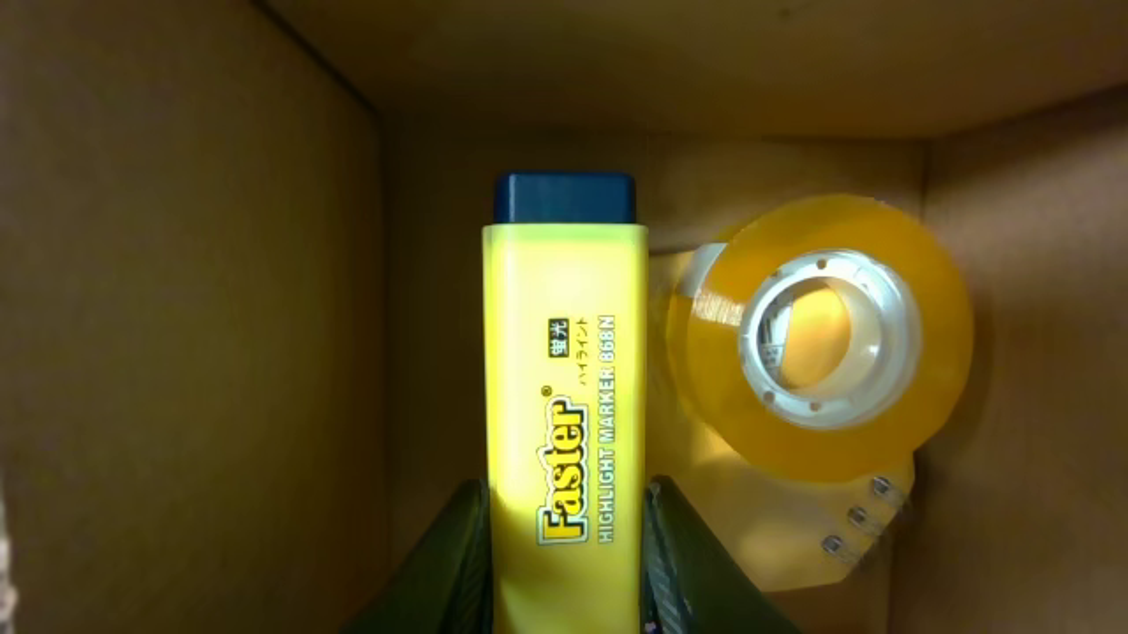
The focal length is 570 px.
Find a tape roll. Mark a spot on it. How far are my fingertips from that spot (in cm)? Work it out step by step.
Where the fingertips would meet: at (557, 524), depth ~ 9.5 cm
Tape roll: at (820, 353), depth ~ 11.5 cm
Ahead = object depth - fingertip depth = 11.5 - 9.5 = 2.0 cm
Right of the fingertips ~ 5.3 cm
Down from the fingertips ~ -2.7 cm
Straight-line distance = sqrt(ahead**2 + right**2 + down**2) = sqrt(2.0**2 + 5.3**2 + (-2.7)**2) = 6.3 cm
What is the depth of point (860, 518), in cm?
13.0
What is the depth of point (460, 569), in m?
0.069
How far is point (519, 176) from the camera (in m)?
0.080
